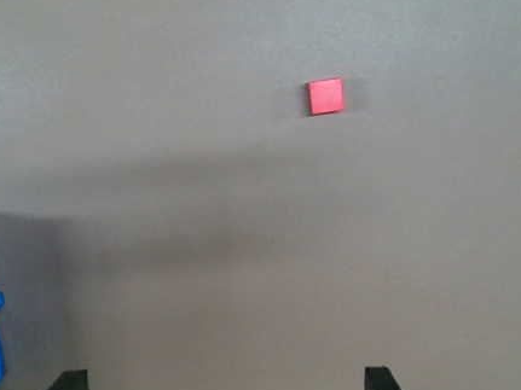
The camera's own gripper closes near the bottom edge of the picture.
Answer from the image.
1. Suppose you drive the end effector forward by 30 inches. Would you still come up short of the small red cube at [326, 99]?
No
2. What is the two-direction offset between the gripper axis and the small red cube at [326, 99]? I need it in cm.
Right 8.7 centimeters; up 13.6 centimeters
